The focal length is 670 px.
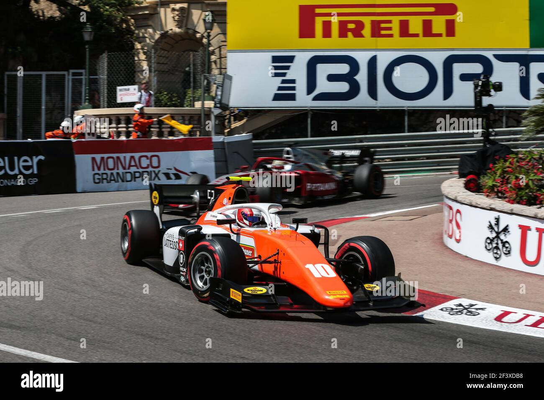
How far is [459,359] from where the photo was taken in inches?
221

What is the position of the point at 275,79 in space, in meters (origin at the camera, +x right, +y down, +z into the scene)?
(0.11, -3.88, 21.50)

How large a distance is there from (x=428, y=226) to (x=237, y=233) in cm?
539

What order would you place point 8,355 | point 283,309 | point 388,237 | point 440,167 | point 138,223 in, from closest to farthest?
point 8,355, point 283,309, point 138,223, point 388,237, point 440,167

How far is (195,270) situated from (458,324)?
287 centimetres

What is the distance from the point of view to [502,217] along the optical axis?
364 inches

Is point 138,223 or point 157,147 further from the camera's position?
point 157,147

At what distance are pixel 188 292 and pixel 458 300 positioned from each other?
314 cm

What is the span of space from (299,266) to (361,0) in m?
16.4

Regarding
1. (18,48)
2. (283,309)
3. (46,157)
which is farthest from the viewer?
(18,48)

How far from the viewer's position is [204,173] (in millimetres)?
17828

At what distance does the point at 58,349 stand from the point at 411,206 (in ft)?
33.4

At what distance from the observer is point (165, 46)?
27.0 metres

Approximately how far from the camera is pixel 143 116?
20.2 metres

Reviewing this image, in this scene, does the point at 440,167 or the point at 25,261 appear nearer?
the point at 25,261

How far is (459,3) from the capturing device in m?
21.5

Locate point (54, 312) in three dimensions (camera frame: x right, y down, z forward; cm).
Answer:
(-223, 116, 686)

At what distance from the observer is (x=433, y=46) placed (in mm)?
21516

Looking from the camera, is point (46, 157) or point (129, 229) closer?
point (129, 229)

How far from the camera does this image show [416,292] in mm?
7910

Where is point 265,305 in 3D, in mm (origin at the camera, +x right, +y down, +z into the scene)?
(-68, 1035, 6570)

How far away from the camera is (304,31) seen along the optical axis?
21.5 meters

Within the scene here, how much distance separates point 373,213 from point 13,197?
854 cm
